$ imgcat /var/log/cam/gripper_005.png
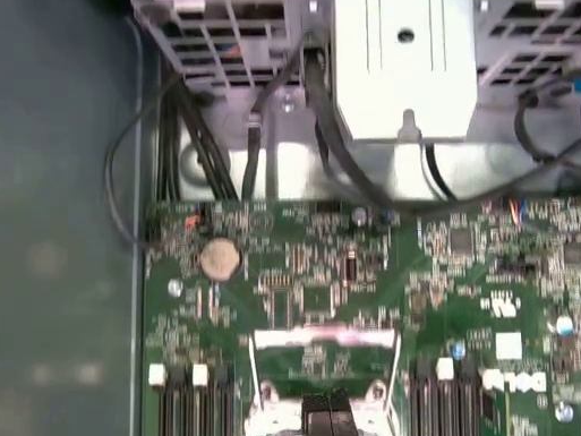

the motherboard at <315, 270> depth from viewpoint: 0.23 m
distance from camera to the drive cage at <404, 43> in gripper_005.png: 0.16 m
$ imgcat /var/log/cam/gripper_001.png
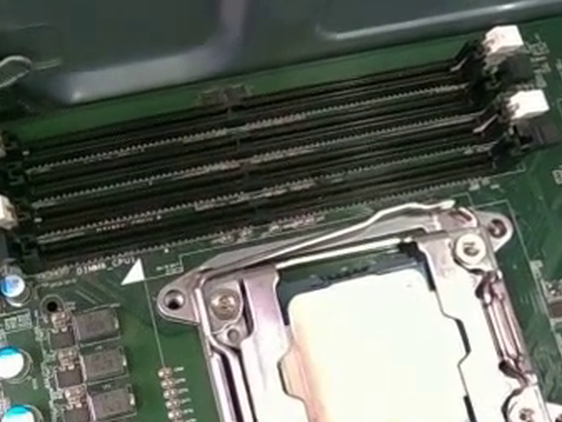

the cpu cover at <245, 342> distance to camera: 0.17 m
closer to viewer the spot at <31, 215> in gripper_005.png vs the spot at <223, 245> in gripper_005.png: the spot at <31, 215> in gripper_005.png
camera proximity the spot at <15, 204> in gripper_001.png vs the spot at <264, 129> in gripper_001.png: the spot at <15, 204> in gripper_001.png
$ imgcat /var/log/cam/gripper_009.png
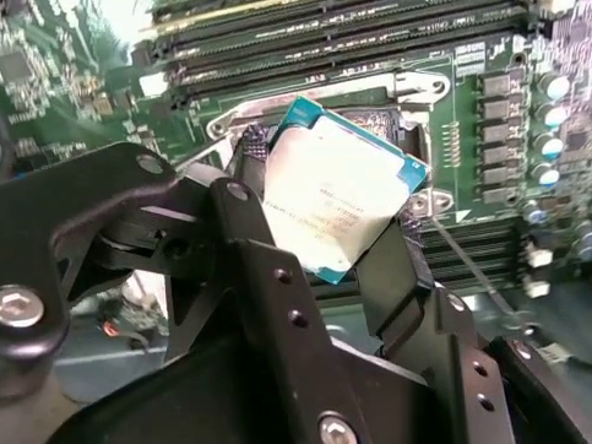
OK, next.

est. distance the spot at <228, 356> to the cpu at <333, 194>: 0.08 m
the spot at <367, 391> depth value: 0.08 m
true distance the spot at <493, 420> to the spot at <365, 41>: 0.15 m
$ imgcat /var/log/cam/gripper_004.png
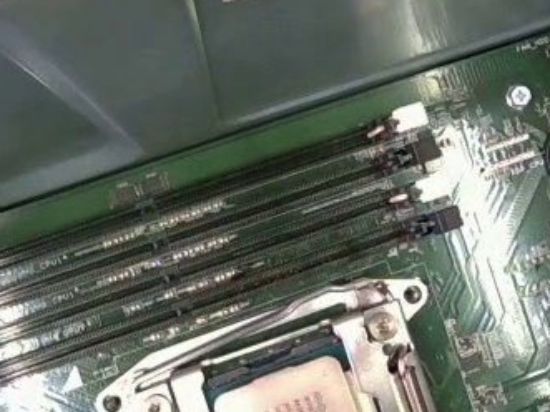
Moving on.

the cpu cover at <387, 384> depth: 0.19 m
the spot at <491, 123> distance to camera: 0.20 m
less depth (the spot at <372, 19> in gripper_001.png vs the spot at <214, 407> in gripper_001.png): the spot at <214, 407> in gripper_001.png
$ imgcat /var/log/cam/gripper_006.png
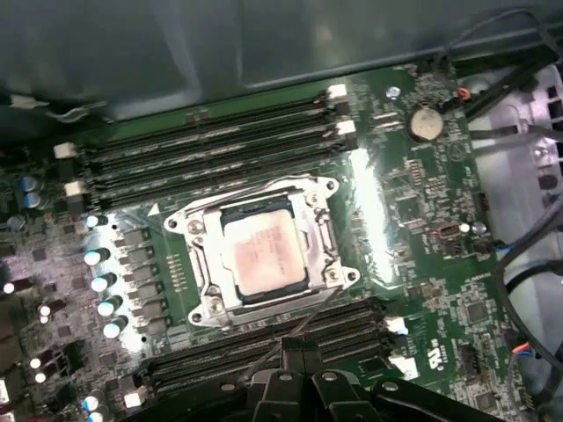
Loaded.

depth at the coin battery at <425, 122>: 0.21 m
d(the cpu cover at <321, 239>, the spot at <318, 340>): 0.06 m
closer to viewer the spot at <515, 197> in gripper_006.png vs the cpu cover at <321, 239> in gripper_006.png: the cpu cover at <321, 239> in gripper_006.png
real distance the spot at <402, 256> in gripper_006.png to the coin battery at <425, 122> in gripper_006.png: 0.08 m
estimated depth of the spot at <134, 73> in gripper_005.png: 0.23 m
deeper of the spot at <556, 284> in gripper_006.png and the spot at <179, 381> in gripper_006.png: the spot at <556, 284> in gripper_006.png
